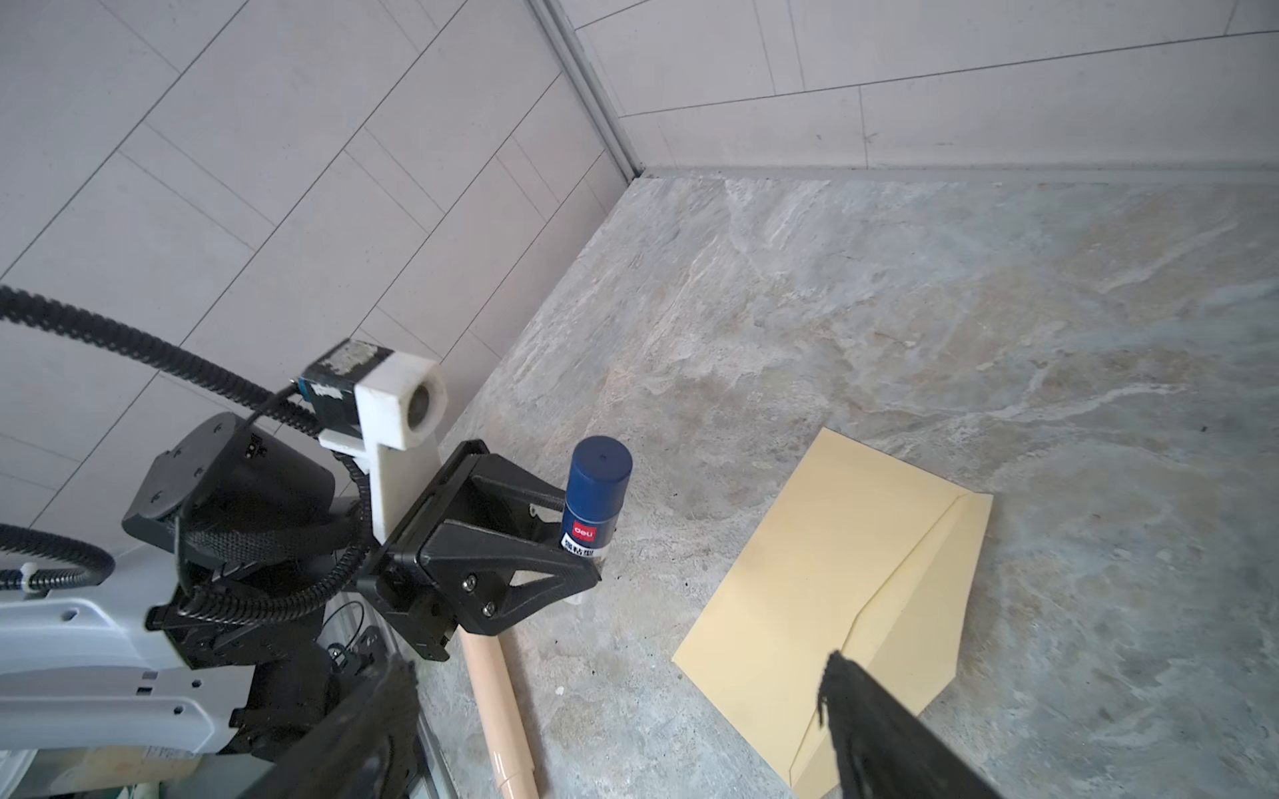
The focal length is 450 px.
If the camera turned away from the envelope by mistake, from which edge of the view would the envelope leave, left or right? right
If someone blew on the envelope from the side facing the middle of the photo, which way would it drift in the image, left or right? right
